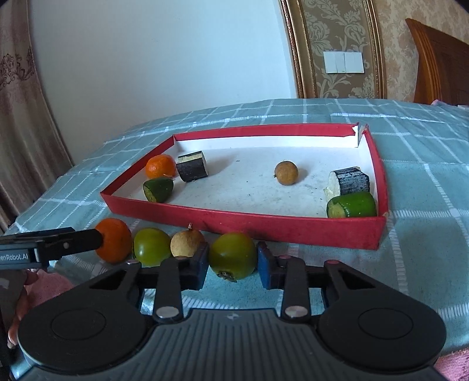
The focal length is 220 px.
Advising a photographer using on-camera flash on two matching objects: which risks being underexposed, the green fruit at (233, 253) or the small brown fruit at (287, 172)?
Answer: The small brown fruit.
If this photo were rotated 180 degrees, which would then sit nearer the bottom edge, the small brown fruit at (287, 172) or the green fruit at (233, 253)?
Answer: The small brown fruit.
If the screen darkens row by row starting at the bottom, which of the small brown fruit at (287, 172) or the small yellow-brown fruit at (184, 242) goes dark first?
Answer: The small yellow-brown fruit.
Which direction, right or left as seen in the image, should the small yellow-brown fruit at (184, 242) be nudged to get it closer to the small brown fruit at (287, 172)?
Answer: Right.
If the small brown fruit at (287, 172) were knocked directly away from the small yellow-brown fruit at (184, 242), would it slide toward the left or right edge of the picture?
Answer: Right.
